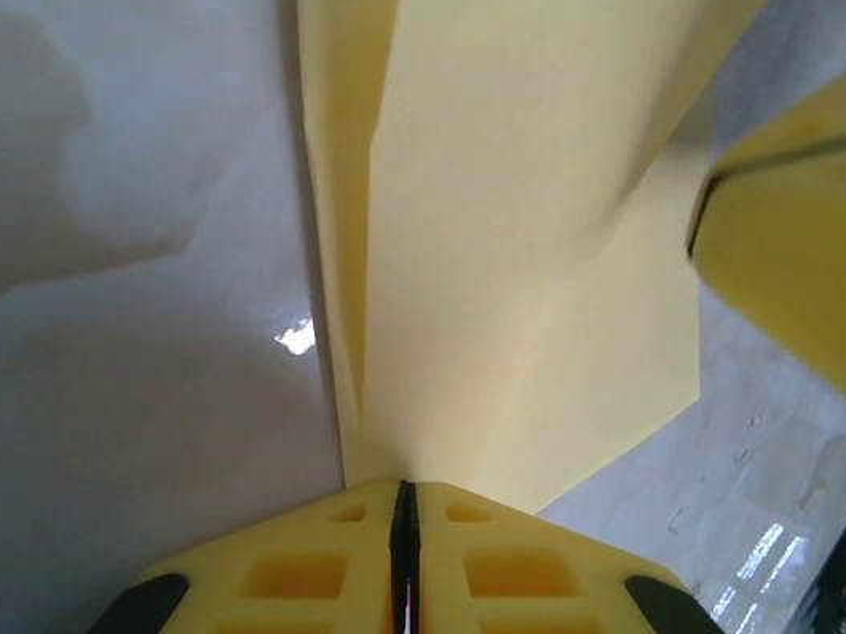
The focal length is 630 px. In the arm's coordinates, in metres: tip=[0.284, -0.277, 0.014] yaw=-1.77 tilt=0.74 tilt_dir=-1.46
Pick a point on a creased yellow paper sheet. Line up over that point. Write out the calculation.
Creased yellow paper sheet: at (508, 51)
Going straight down, the gripper lands at: (398, 506)
Offset right in the picture ~ 0.009 m
Offset up in the picture ~ 0.064 m
Picture right, in the arm's axes = (cos(yaw), sin(yaw)) = (cos(-1.77), sin(-1.77)) = (-0.198, -0.980)
Picture up, in the arm's axes = (-sin(yaw), cos(yaw)) = (0.980, -0.198)
Move = offset right * picture right + offset up * picture up = 0.009 * (-0.198, -0.980) + 0.064 * (0.980, -0.198) = (0.061, -0.021) m
New position = tip + move = (0.284, -0.277) + (0.061, -0.021) = (0.345, -0.298) m
Distance to move = sqrt(0.061**2 + (-0.021)**2) = 0.065 m
Lined up before the move (within 0.02 m)? 0.065 >= 0.02, so no
